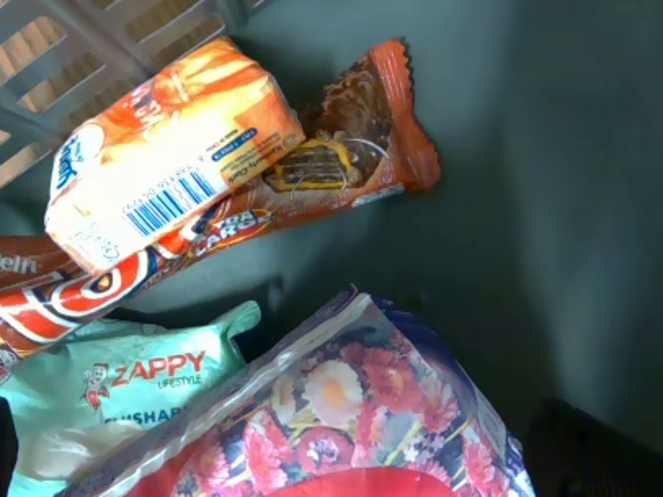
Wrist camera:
Looking down the gripper's axis, how far ahead of the tips is the printed barcode at (159, 203)? (in inches) Roughly is fine. Just the number.

3

Looking down the gripper's axis, how far ahead of the tips is the orange barcoded pack at (175, 151)? (in inches) Roughly is fine. Just the number.

3

Left or right of the gripper: the printed barcode at (159, 203)?

left

how much to nudge the hand left or right for the brown bar wrapper at (12, 298)
(in inches) Roughly is fine. Just the number. Count right as positive.

-3

Relative to the hand, does the orange barcoded pack at (175, 151) fall on the left or right?

left

State whether the mint-green pack at (128, 394) appears left or right of the gripper.

left

Looking through the wrist camera, do I go up or down to face the orange barcoded pack at (175, 151) head-on?

up

